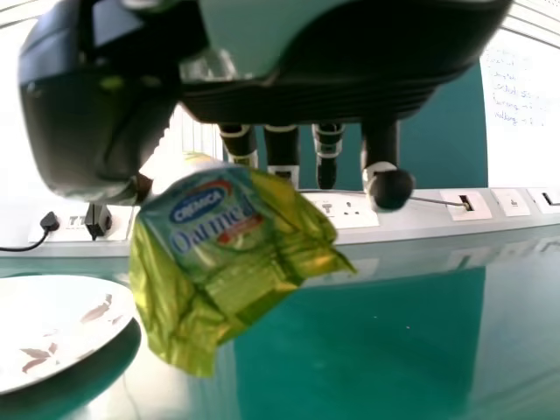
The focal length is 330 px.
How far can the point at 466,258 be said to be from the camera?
0.448 meters

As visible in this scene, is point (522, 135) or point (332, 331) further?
point (522, 135)

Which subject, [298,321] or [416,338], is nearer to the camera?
[416,338]

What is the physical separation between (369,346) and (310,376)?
0.180ft

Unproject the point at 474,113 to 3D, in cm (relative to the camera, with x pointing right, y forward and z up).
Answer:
(43.8, 73.5, 24.2)

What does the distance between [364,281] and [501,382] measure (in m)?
0.218

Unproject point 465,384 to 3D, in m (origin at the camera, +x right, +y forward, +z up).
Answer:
(0.097, 0.162, -0.101)

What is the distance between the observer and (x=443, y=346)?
20.8 centimetres

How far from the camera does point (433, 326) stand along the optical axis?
9.47 inches

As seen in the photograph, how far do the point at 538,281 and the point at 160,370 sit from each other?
0.394 metres

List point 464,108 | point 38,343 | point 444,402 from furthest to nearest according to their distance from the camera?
point 464,108 → point 38,343 → point 444,402

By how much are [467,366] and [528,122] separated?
887mm

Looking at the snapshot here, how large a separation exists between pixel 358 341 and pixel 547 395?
0.133m

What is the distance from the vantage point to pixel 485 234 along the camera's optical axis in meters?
0.644

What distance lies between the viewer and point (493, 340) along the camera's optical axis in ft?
0.681

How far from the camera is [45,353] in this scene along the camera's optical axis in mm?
178

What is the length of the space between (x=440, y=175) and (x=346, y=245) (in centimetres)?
30.8

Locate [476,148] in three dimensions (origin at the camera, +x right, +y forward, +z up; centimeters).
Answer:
(44.0, 74.3, 15.4)

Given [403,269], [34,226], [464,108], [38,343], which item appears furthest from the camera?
[464,108]

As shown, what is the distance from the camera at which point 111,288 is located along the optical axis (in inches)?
12.34

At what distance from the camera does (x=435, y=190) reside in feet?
2.325

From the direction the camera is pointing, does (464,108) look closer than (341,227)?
No

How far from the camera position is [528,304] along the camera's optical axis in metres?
0.265
